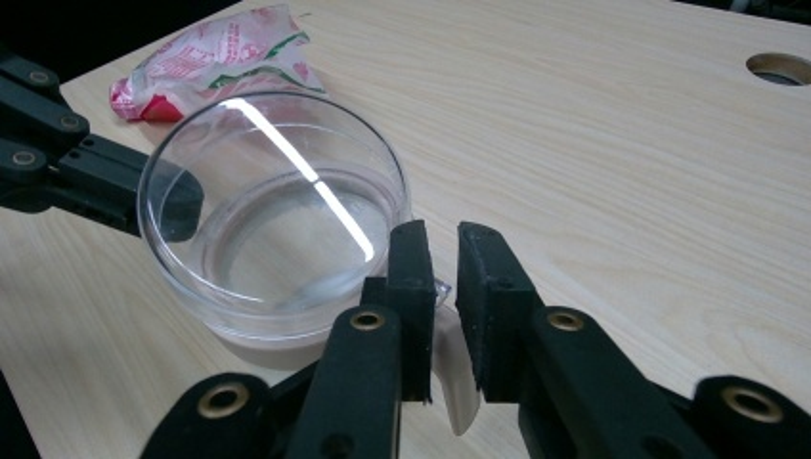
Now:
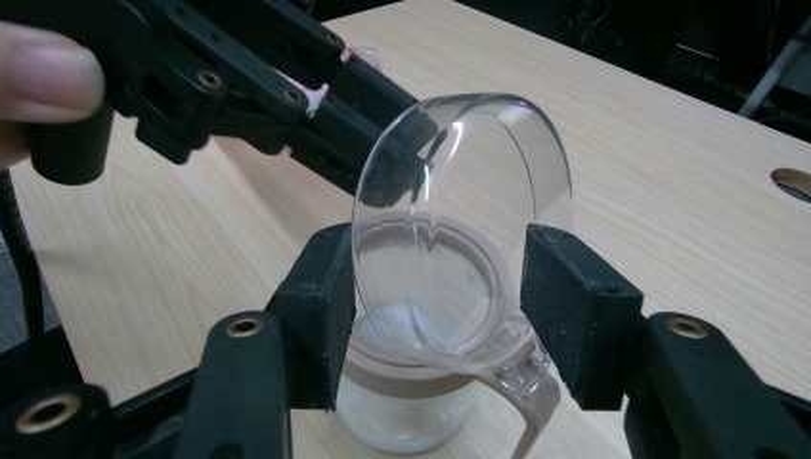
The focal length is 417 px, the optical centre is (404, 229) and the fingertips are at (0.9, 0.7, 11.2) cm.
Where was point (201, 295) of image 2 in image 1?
[138, 297]
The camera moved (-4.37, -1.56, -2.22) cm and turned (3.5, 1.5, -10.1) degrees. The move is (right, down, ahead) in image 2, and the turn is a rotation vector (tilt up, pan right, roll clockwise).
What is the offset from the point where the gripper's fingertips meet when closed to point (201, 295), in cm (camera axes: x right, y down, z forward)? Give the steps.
In image 1: (138, 297)
Lens distortion: small
Without the rotation = (138, 297) rotated by (-3.5, -1.5, 10.1) degrees = (110, 275)
Disparity in x = 110 − 201 = -91 px
Pixels from centre = 110 − 404 = -294 px
Depth = (focal length × move right − pixels from centre × move ahead) / disparity = (417 × (-4.37) − (-294) × (-2.22)) / (-91) = (-1822.29 − 652.68) / (-91) = -2474.97 / (-91) = 27.2 cm
Right of the camera ≈ -13.3 cm
Down from the camera ≈ 4.4 cm
From the fingertips = (right, down, depth) − fingertips = (-13.3, 4.4, 27.2) − (0.9, 0.7, 11.2) = (-14.2, 3.7, 16.0) cm
Between the fingers? no
